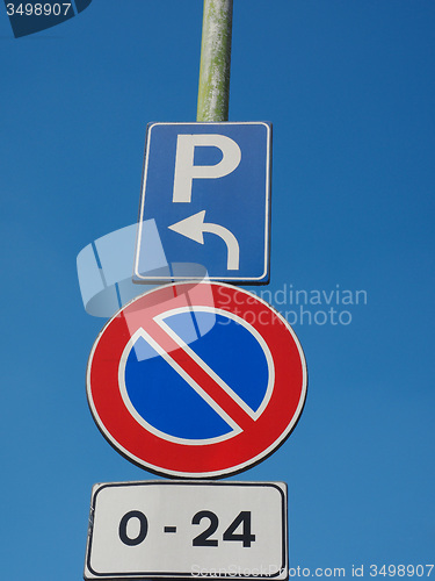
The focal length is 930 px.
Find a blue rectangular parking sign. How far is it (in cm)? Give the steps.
Position in the image: (207, 202)
Endpoints: (201, 278), (212, 123)
Apparent span = √((212 - 201)² + (278 - 123)²) = 155 px
Real span ≈ 50.6 cm
Depth = focal length · real span / apparent span = 930 · 50.6 / 155 = 303.6 cm
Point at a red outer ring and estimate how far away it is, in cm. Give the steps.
Position in the image: (212, 452)
Endpoints: (87, 392), (305, 380)
Apparent span = √((305 - 87)² + (392 - 380)²) = 218 px
Real span ≈ 58.3 cm
Depth = focal length · real span / apparent span = 930 · 58.3 / 218 = 248.7 cm
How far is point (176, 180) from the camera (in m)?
3.102
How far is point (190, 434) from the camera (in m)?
2.438
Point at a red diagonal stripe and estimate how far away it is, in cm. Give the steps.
Position in the image: (198, 375)
Endpoints: (146, 322), (249, 427)
Apparent span = √((249 - 146)² + (427 - 322)²) = 147 px
Real span ≈ 40.0 cm
Depth = focal length · real span / apparent span = 930 · 40.0 / 147 = 253.1 cm
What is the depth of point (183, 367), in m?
2.550
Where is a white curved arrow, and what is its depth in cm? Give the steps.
Position in the image: (203, 227)
Endpoints: (181, 220), (239, 253)
Apparent span = √((239 - 181)² + (253 - 220)²) = 67 px
Real span ≈ 21.3 cm
Depth = focal length · real span / apparent span = 930 · 21.3 / 67 = 295.7 cm
